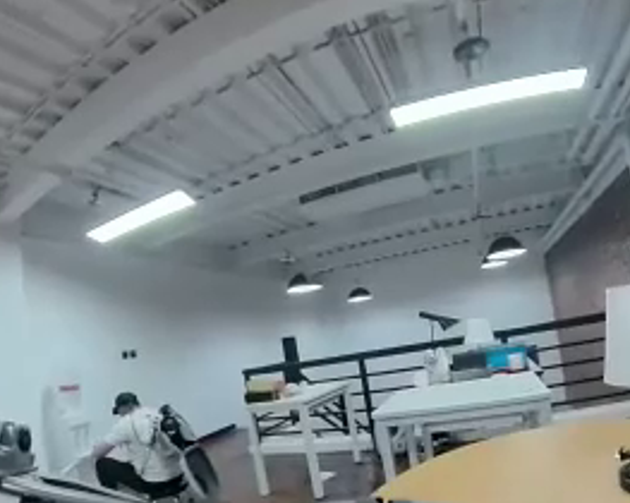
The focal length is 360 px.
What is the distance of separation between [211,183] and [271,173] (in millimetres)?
658

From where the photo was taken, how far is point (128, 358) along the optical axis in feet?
13.280

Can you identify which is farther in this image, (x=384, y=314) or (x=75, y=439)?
(x=384, y=314)

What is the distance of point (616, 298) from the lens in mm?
493

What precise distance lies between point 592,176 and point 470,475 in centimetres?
405.7

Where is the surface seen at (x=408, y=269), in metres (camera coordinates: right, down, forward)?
(1.306, 0.231, 5.005)

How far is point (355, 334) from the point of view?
16.675 feet

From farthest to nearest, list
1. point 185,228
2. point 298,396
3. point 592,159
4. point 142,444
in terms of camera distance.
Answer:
point 185,228, point 592,159, point 298,396, point 142,444

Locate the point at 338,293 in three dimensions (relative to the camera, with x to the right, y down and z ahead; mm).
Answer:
(341, 605, 5297)

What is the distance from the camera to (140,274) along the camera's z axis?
4.600m

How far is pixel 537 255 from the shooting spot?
4.553 metres

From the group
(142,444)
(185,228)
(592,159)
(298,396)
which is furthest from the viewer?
(185,228)

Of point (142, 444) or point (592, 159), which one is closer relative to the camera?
point (142, 444)

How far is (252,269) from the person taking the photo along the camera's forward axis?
5.803 meters

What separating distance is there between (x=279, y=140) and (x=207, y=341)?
314.5cm

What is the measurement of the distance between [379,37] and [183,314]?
4.156 meters

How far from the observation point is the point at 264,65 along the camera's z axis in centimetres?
247.3

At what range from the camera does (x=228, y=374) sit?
528.3 cm

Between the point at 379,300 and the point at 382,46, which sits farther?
the point at 379,300

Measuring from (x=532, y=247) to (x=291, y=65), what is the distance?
159.03 inches

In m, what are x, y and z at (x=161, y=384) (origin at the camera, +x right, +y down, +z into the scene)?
(-1.981, 1.588, 4.318)

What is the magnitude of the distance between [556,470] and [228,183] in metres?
3.994

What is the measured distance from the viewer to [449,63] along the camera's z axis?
2.519 metres
